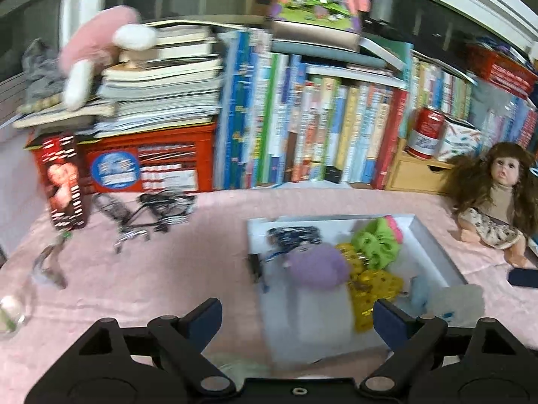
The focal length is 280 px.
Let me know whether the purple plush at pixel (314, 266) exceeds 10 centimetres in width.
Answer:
No.
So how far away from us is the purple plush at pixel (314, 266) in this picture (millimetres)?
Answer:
Looks like 299 millimetres.
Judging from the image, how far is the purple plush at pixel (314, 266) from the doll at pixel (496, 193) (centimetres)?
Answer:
About 46.3 centimetres apart.
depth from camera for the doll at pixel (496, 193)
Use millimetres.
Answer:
I'd say 489 millimetres.
